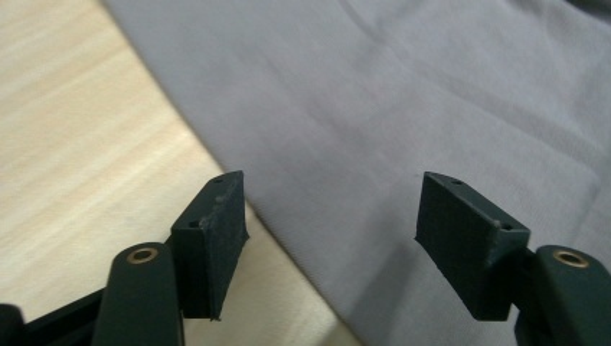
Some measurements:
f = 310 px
Taking the surface at [408, 206] as the closer one, how much farther is the surface at [408, 26]? Use a full sentence.
The distance from the camera to the surface at [408, 26] exceeds that to the surface at [408, 206] by 4.6 cm.
